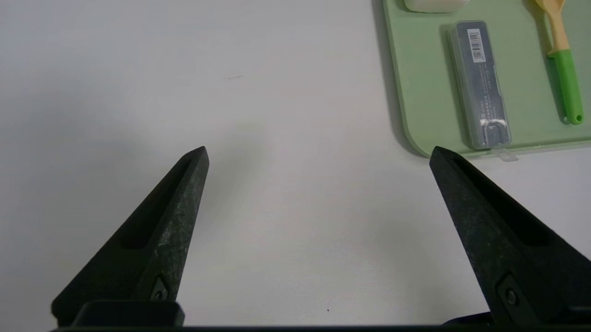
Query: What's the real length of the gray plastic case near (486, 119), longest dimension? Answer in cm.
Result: 12.7
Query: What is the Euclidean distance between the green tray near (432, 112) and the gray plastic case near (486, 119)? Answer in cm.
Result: 4.9
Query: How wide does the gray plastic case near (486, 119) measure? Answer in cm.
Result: 3.6
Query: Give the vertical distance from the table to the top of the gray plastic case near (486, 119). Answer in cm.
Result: 1.7
